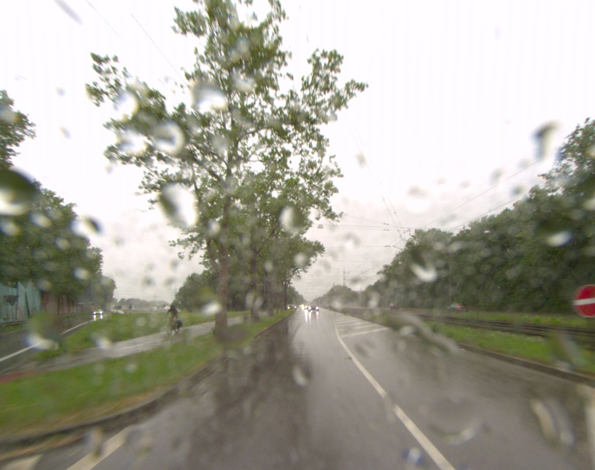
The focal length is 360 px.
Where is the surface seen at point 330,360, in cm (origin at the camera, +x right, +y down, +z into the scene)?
(94, 347, 942)

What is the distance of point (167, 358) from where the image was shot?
10.7 metres

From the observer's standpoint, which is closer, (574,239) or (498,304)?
(574,239)

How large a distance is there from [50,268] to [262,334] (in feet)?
136

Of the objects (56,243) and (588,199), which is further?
(56,243)

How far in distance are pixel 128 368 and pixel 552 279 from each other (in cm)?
4414

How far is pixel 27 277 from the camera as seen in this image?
155ft

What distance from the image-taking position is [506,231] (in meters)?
49.1

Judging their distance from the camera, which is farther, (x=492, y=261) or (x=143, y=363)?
(x=492, y=261)

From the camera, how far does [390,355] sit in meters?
10.1

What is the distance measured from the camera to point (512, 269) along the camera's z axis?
46.8 meters

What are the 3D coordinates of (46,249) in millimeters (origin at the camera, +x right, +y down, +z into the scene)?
(-30666, 2007, 45062)

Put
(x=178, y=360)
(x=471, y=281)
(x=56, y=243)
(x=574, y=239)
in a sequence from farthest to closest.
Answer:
1. (x=471, y=281)
2. (x=56, y=243)
3. (x=574, y=239)
4. (x=178, y=360)

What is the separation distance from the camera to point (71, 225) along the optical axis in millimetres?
49306

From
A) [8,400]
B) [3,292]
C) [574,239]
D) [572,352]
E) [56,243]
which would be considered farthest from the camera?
[56,243]

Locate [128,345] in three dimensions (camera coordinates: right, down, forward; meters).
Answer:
(-8.15, 5.34, 16.75)

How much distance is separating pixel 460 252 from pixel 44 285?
70.7 m

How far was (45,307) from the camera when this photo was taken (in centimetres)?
5046

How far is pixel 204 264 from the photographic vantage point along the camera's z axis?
34.7 meters

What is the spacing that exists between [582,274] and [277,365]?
134 feet

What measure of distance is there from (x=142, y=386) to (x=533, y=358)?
27.4ft

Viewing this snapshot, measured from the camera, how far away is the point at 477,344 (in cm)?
1001

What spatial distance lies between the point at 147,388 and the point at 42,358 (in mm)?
10210
